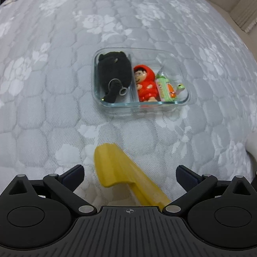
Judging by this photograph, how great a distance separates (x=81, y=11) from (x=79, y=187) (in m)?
0.524

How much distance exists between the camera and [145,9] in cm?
43.0

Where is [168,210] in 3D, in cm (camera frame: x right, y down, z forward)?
(1.9, 3.8, 6.0)

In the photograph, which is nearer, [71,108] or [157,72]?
[71,108]

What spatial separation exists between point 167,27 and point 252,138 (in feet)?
1.488

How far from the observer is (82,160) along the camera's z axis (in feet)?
0.816

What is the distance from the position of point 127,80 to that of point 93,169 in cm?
16.9

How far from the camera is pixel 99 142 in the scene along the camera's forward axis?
26.4 cm

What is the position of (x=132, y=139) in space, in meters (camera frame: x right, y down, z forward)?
(0.008, 0.021, 0.278)

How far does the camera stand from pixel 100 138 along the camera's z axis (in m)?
0.266

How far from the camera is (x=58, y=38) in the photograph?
0.317 meters

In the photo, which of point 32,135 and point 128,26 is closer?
point 32,135

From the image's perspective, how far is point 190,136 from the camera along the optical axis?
11.94 inches

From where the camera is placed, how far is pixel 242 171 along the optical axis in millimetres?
308

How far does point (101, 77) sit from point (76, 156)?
0.147m

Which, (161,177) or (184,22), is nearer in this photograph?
(161,177)

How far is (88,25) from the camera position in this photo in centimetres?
35.1
